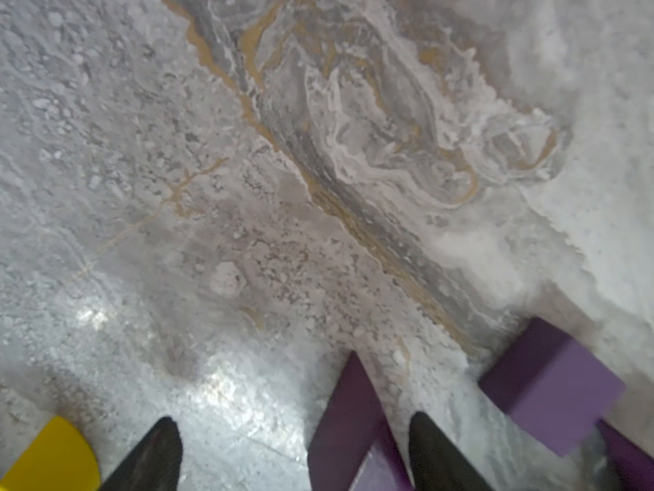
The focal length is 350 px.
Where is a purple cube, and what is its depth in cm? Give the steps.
Pixel: (549, 384)
Opposite edges: (518, 425), (584, 348)
Apparent size = √((584 - 518)² + (425 - 348)²) = 101 px
Physical size ≈ 2.9 cm
Depth = focal length × physical size / apparent size = 350 × 2.9 / 101 = 10.0 cm
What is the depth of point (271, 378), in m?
0.111
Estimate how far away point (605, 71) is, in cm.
10.1
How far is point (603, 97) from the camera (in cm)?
10.3
